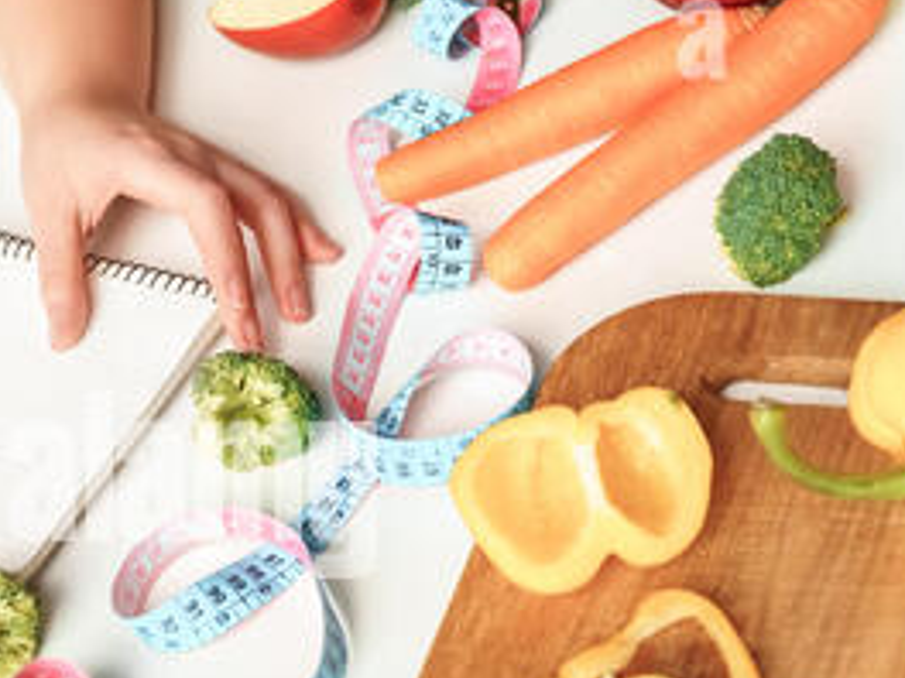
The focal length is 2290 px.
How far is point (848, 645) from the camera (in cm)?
75.8
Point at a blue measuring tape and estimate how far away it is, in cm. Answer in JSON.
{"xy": [63, 676], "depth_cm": 82.0}
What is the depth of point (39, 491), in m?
0.858
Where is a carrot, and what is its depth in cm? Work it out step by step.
Pixel: (553, 111)
Edge pixels: (385, 193), (762, 8)
Size in pixels = sqrt((762 - 385)**2 + (193 - 8)**2) = 420 px
Physical size ~ 16.6 cm
Depth = focal length * physical size / size in pixels = 2290 * 16.6 / 420 = 90.5 cm
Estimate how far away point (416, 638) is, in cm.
80.8
